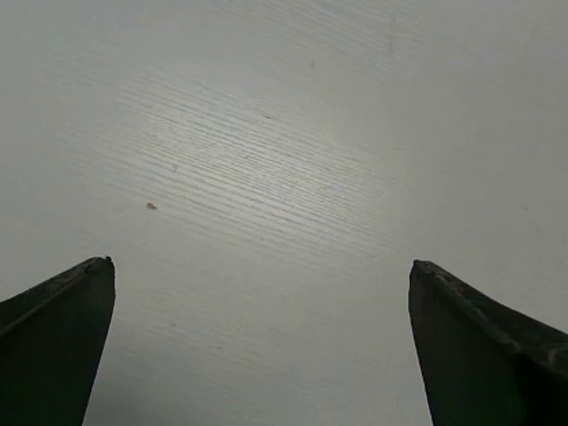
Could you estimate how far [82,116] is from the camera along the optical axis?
0.35 m

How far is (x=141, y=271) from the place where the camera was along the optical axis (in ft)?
1.15

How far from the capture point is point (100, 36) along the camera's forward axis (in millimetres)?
354

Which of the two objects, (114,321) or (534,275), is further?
(534,275)

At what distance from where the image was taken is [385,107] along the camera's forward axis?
396 millimetres

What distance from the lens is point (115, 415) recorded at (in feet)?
1.11

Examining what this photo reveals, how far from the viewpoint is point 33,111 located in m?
0.34

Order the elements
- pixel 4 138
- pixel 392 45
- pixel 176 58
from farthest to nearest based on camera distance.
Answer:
pixel 392 45 > pixel 176 58 > pixel 4 138

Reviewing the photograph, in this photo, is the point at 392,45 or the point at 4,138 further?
the point at 392,45

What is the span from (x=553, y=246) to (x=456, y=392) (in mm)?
358

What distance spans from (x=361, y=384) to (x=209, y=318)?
4.60 inches

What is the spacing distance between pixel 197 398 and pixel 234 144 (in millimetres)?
171

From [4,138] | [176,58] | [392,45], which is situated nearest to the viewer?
[4,138]

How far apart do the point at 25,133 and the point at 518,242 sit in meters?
0.36

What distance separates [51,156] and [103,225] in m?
0.06

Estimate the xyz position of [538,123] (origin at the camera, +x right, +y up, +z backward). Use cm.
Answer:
(20.2, 7.1, -42.5)

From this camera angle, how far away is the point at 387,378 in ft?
1.25

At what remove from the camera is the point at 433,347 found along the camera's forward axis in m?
0.13

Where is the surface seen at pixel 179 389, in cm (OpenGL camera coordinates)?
(-6.8, -11.5, -34.9)

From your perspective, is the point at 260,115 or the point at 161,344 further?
the point at 260,115

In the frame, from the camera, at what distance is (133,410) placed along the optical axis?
34.1 centimetres

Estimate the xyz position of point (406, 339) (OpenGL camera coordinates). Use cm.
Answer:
(8.8, -9.1, -38.7)

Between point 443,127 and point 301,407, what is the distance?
22.9 centimetres
